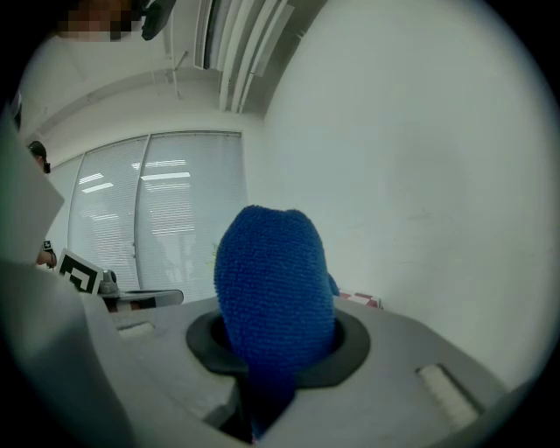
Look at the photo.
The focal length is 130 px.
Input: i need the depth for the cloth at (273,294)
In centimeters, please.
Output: 5.4 cm.
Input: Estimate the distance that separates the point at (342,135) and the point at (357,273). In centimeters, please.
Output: 62.6 cm.
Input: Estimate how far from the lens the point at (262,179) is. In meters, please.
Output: 1.299 m.
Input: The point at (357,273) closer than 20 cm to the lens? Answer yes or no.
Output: No.
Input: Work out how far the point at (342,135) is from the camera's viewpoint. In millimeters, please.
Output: 505 mm.
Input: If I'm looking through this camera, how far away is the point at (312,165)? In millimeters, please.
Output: 721 mm.
